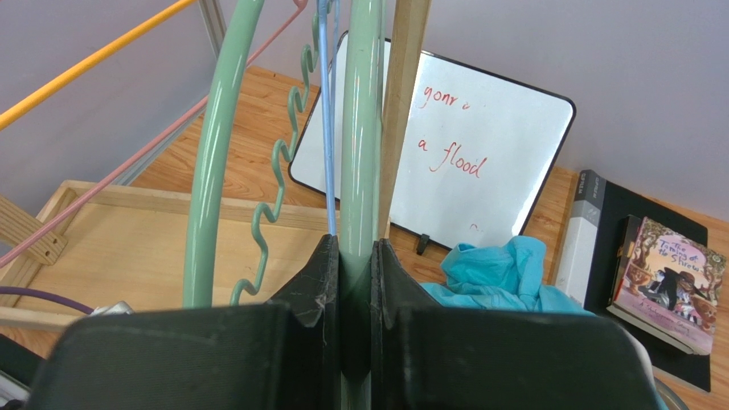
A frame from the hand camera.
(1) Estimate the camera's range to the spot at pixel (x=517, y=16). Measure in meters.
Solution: 0.581
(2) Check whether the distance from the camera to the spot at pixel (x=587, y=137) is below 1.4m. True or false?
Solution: true
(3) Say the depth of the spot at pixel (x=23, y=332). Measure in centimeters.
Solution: 53.4
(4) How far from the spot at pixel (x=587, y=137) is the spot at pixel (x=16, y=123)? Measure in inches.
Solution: 37.8
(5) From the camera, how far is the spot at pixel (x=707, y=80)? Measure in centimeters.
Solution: 54.9
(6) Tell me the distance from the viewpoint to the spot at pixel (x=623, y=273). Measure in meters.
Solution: 0.598
